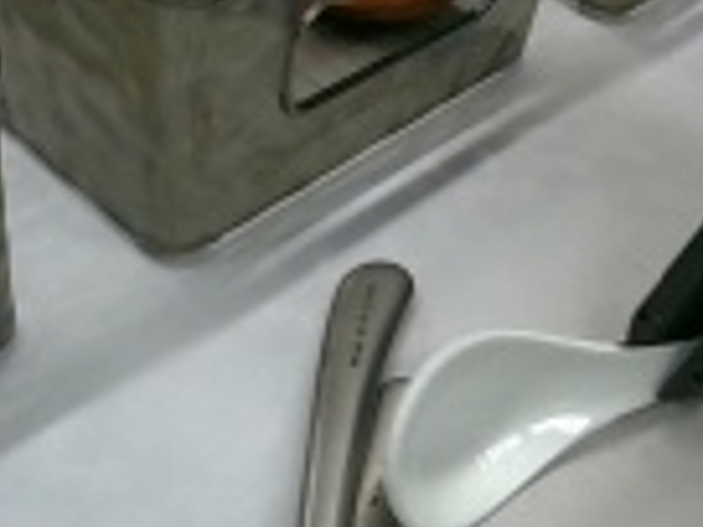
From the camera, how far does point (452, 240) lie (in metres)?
0.30

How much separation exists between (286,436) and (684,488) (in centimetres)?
9.2

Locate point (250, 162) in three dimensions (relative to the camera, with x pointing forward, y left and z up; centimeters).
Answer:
(27.5, 2.5, 2.4)

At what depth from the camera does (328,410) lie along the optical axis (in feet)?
0.82

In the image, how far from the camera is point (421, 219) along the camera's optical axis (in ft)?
1.00

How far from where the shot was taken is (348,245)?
0.965 feet

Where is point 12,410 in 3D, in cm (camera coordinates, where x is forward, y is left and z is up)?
(24.3, 7.5, -3.3)

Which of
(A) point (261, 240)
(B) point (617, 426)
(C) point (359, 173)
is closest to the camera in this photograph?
(B) point (617, 426)

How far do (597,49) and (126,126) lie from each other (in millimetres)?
178

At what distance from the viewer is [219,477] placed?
23.9 cm

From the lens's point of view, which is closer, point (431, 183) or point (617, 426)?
point (617, 426)

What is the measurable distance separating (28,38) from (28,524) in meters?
0.12

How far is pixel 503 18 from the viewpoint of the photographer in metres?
0.33

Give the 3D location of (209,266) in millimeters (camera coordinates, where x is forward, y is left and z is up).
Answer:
(282, 36, -1)

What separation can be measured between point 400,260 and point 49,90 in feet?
0.32

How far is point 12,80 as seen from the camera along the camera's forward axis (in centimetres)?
28.6

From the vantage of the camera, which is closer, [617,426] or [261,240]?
[617,426]

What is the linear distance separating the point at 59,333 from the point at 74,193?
0.154 ft

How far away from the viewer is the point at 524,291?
0.29 metres

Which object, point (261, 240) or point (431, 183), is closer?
point (261, 240)

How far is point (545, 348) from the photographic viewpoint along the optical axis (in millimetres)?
249

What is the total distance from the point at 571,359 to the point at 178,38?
11.0cm

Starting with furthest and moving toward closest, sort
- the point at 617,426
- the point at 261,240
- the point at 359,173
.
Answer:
the point at 359,173 → the point at 261,240 → the point at 617,426
